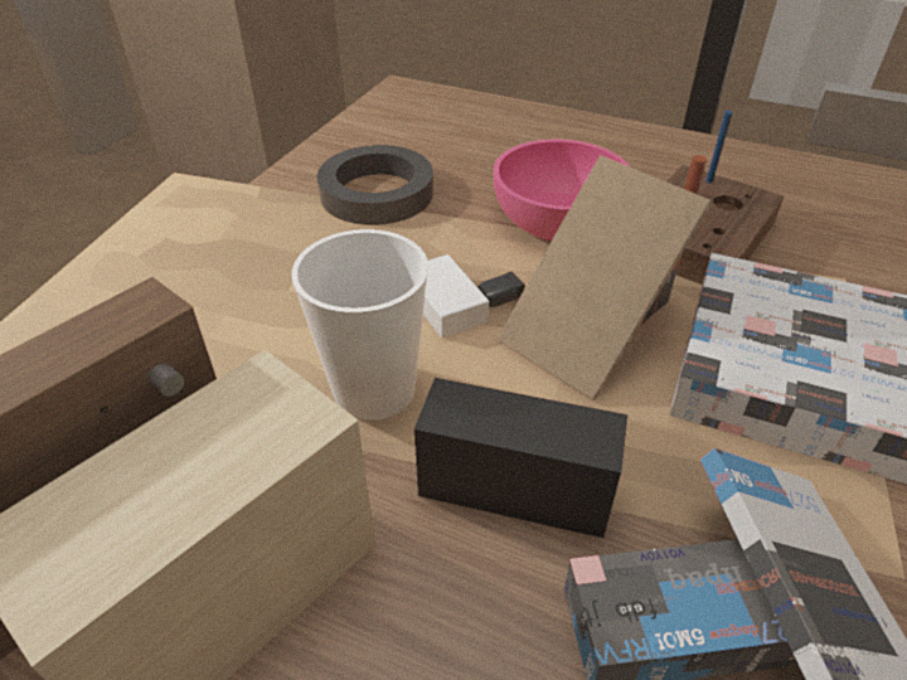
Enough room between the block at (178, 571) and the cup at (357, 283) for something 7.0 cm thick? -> no
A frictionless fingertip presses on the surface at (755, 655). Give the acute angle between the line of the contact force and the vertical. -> 90 degrees
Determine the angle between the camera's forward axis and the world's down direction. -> 47 degrees
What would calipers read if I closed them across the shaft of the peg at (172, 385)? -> 1.2 cm
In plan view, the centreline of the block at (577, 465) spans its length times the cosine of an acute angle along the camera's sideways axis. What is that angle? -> 15 degrees
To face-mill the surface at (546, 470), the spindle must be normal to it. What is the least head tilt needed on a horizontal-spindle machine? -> 0 degrees
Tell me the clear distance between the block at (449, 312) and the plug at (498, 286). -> 0.7 cm
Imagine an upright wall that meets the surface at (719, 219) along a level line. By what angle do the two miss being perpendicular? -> 0 degrees
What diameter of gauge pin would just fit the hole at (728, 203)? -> 2.6 cm
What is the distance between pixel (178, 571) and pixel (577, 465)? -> 19.9 cm
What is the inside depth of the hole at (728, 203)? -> 0.8 cm
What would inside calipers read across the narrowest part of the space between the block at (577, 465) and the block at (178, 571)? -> 4.0 cm
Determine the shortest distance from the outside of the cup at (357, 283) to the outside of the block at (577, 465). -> 3.1 cm
